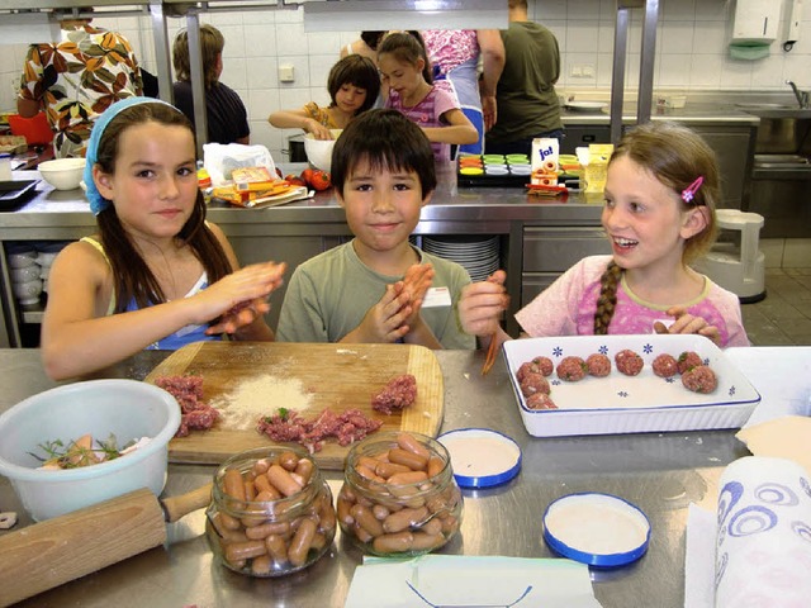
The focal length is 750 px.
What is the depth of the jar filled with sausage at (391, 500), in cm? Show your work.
Endpoints: (336, 500), (462, 500)
True size ≈ 14.5 cm
Size in the image = 462 - 336 = 126 px
Distance from the camera = focal length · true size / size in the image = 750 · 14.5 / 126 = 86.3 cm
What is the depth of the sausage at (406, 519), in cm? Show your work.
Endpoints: (382, 528), (428, 510)
True size ≈ 5.5 cm
Size in the image = √((428 - 382)² + (528 - 510)²) = 49 px
Distance from the camera = focal length · true size / size in the image = 750 · 5.5 / 49 = 84.2 cm
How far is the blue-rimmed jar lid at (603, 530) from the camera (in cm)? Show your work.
Endpoints: (542, 530), (651, 530)
True size ≈ 13.0 cm
Size in the image = 651 - 542 = 109 px
Distance from the camera = focal length · true size / size in the image = 750 · 13.0 / 109 = 89.4 cm
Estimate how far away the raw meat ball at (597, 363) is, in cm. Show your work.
Endpoints: (585, 365), (611, 365)
True size ≈ 4.3 cm
Size in the image = 611 - 585 = 26 px
Distance from the camera = focal length · true size / size in the image = 750 · 4.3 / 26 = 124.0 cm
